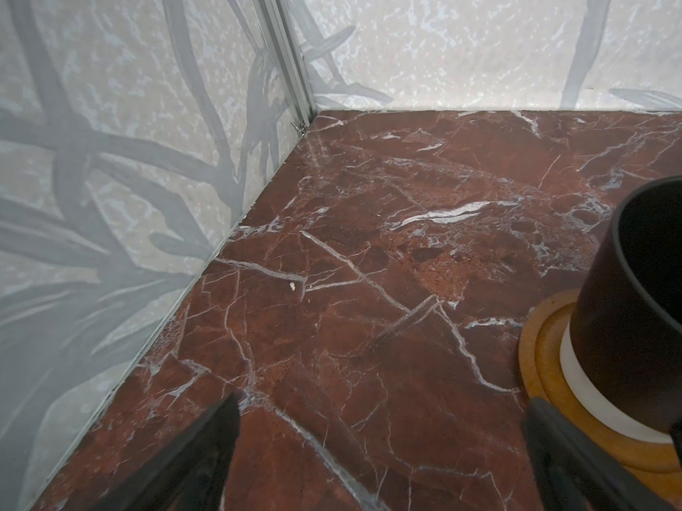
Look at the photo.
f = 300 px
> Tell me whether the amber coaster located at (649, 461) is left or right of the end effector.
right
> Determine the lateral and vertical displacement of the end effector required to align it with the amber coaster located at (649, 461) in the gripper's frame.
5.5 inches right, 2.8 inches down
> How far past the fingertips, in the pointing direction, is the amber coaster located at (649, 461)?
1.0 inches
